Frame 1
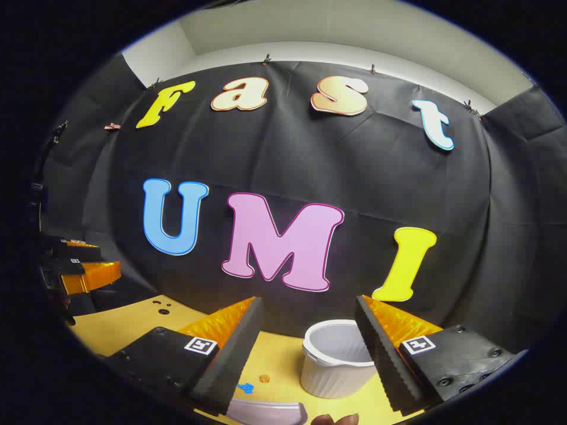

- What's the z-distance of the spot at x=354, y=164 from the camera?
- about 20.2 inches
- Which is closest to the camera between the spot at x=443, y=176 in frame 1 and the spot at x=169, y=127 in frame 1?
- the spot at x=443, y=176 in frame 1
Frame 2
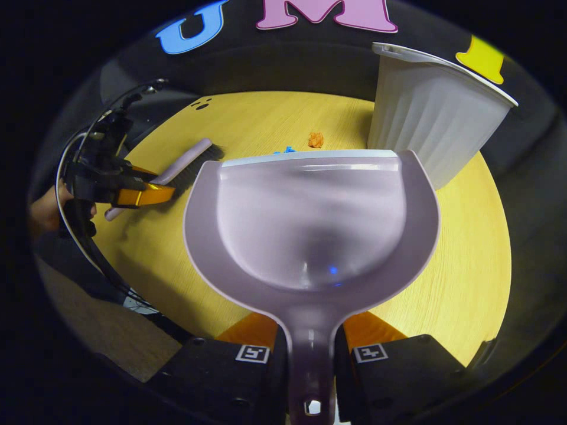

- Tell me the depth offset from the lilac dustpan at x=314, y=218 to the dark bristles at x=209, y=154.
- about 7.4 inches
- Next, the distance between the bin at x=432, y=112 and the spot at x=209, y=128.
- about 20.6 inches
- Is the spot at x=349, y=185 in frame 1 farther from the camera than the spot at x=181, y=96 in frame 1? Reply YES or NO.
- NO
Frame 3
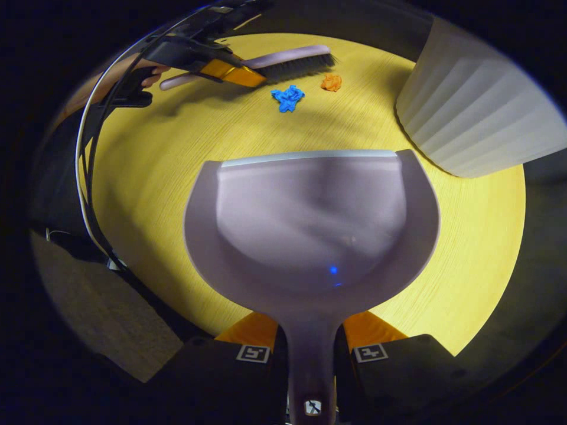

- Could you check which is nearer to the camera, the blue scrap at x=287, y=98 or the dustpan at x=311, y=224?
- the dustpan
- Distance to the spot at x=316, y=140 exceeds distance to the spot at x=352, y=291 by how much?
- about 3.6 inches
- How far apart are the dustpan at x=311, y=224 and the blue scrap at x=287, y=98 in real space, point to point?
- about 8.0 inches
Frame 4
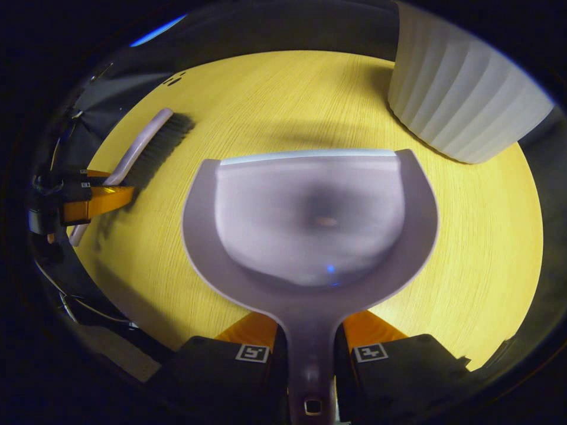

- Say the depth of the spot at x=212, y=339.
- about 2.7 inches
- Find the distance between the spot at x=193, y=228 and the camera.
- about 5.7 inches
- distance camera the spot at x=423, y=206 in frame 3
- about 4.8 inches
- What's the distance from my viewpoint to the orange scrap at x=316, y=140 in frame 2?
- about 13.7 inches
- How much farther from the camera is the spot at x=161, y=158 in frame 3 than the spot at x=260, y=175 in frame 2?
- 3.0 inches
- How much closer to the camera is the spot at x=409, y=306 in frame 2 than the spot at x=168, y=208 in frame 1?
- 18.5 inches
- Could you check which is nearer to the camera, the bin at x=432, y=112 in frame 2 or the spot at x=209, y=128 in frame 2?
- the bin at x=432, y=112 in frame 2
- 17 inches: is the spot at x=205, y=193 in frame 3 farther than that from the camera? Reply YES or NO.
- NO
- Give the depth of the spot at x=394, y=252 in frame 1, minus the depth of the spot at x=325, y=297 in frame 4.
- 14.9 inches
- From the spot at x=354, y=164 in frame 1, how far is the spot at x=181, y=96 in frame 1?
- about 33.1 inches
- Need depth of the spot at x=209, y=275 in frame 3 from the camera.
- about 5.0 inches
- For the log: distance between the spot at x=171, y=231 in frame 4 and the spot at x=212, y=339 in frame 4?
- about 6.2 inches
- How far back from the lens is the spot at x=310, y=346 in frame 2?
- about 3.0 inches
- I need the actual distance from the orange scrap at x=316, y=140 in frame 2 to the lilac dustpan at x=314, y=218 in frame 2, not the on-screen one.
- about 10.0 inches
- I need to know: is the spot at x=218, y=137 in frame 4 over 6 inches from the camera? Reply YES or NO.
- YES
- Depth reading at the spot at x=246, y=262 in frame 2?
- about 6.3 inches
